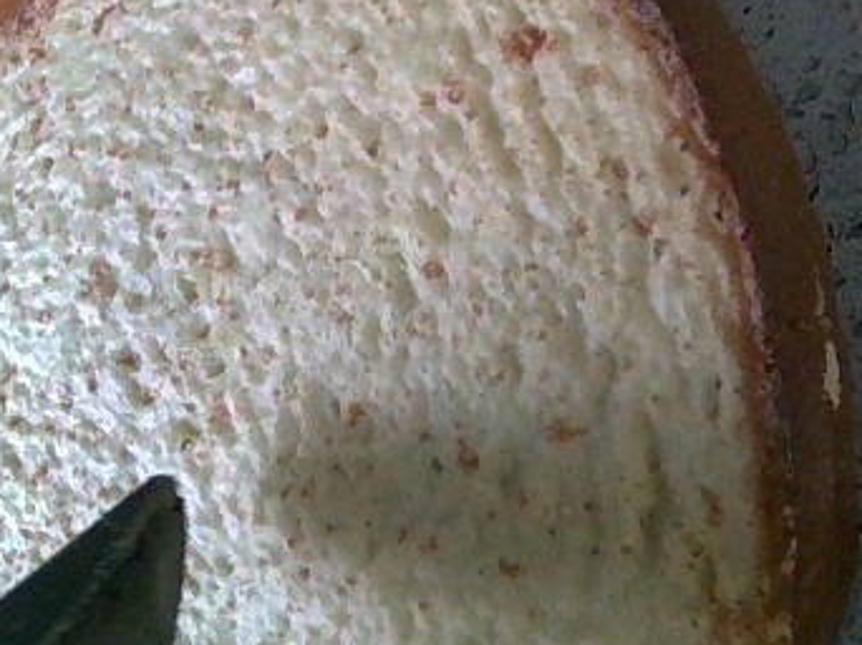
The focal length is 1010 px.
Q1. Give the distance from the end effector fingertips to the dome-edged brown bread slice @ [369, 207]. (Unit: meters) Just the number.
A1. 0.035

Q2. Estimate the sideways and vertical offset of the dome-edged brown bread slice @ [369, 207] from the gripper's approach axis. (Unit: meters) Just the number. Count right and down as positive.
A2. [-0.019, -0.027]

